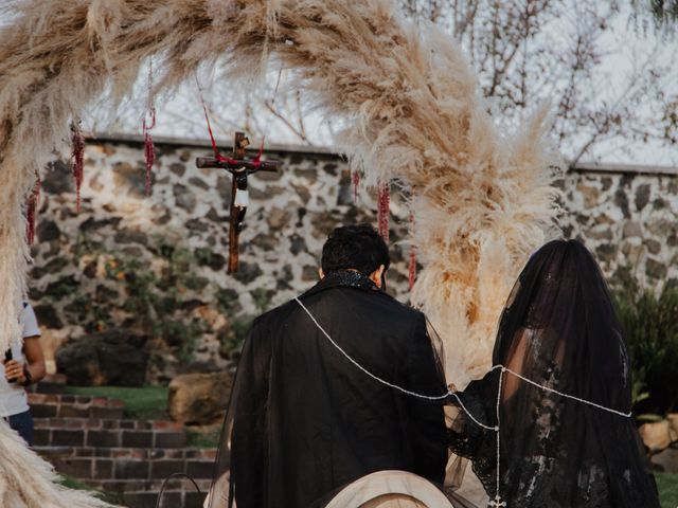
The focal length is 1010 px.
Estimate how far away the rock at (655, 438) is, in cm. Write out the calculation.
Edge pixels: (649, 422), (660, 451)
Actual size ≈ 22.0 cm
Size in the image = √((660 - 649)² + (451 - 422)²) = 31 px
Depth = focal length · actual size / size in the image = 1010 · 22.0 / 31 = 716.8 cm
